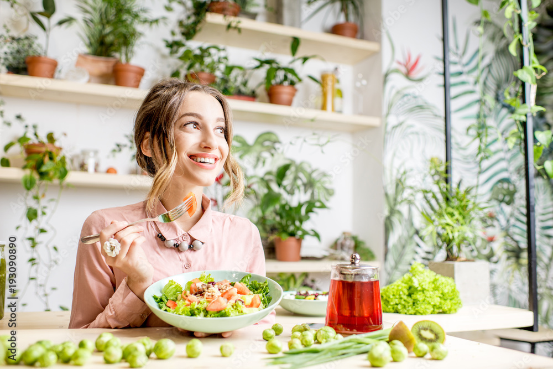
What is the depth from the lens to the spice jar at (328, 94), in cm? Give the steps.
Opposite edges: (328, 72), (328, 111)
Real size parallel to the image plane ~ 26.3 cm
Size in pixels = 111 - 72 = 39 px
Focal length ~ 440 px
Distance = focal length * real size / size in pixels = 440 * 26.3 / 39 = 296.7 cm
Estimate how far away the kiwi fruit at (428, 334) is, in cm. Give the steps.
Opposite edges: (411, 332), (444, 332)
Real size parallel to the image plane ~ 6.5 cm
Size in pixels = 444 - 411 = 33 px
Distance = focal length * real size / size in pixels = 440 * 6.5 / 33 = 86.7 cm
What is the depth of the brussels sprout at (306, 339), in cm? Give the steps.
Opposite edges: (307, 330), (307, 346)
Real size parallel to the image plane ~ 3.0 cm
Size in pixels = 346 - 330 = 16 px
Distance = focal length * real size / size in pixels = 440 * 3.0 / 16 = 82.5 cm
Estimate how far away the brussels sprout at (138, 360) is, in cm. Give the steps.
Opposite edges: (126, 359), (148, 359)
Real size parallel to the image plane ~ 3.4 cm
Size in pixels = 148 - 126 = 22 px
Distance = focal length * real size / size in pixels = 440 * 3.4 / 22 = 68.0 cm
